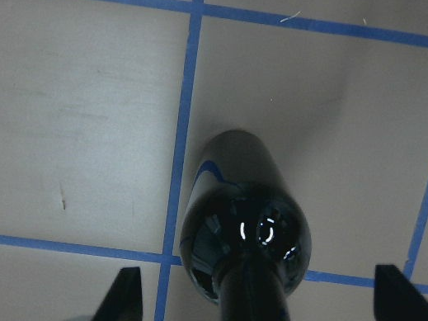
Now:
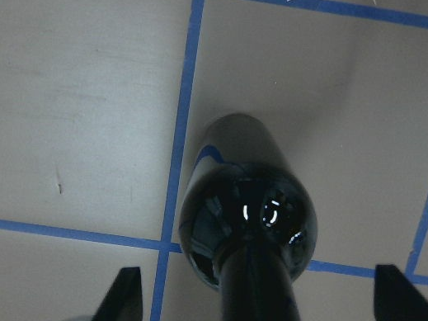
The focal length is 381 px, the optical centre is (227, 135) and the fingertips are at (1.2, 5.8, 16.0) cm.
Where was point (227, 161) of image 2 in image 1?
[225, 179]
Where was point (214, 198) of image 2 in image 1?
[213, 217]
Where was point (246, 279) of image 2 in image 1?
[244, 295]
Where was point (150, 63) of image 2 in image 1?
[150, 82]
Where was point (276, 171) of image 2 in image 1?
[271, 190]
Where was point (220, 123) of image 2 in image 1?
[219, 140]
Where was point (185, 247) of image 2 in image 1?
[186, 264]
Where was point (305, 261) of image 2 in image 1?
[301, 275]
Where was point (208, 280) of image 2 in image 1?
[208, 295]
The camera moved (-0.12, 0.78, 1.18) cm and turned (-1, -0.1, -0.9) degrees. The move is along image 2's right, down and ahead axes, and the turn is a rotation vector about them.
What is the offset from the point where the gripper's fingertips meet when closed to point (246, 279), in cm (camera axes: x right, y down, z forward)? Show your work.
Same point in image 1: (244, 295)
Lens distortion: small
Corrected for the turn = (244, 295) rotated by (1, 0.1, 0.9) degrees = (242, 287)
Shift in y = 287 − 279 = 8 px, too small to triangulate
Depth ≈ 14.4 cm
Right of the camera = (x − centre x) × depth ÷ focal length = (246 − 227) × 14.4 ÷ 381 = 0.7 cm
Down from the camera = (y − centre y) × depth ÷ focal length = (279 − 135) × 14.4 ÷ 381 = 5.4 cm
Offset = (right, down, depth) − fingertips = (0.7, 5.4, 14.4) − (1.2, 5.8, 16.0) = (-0.5, -0.4, -1.6) cm
If I closed now, would that point be between the fingertips? yes
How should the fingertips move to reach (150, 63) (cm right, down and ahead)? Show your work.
Same point in image 1: (150, 82)
Lens distortion: small
Corrected for the turn = (150, 82) rotated by (1, 0.1, 0.9) degrees = (151, 74)
Shift in y = 74 − 63 = 11 px
Pixels from centre = 74 − 135 = -61 px
Depth = (focal length × move down − pixels from centre × move ahead) ÷ shift = (381 × 0.78 − (-61) × 1.18) ÷ 11 = (297.18 − (-71.98)) ÷ 11 = 369.16 ÷ 11 = 33.6 cm
Right of the camera = (x − centre x) × depth ÷ focal length = (150 − 227) × 33.6 ÷ 381 = -6.8 cm
Down from the camera = (y − centre y) × depth ÷ focal length = (63 − 135) × 33.6 ÷ 381 = -6.3 cm
Offset = (right, down, depth) − fingertips = (-6.8, -6.3, 33.6) − (1.2, 5.8, 16.0) = (-8.0, -12.1, 17.6) cm
If I closed now, would that point be between the fingertips? no
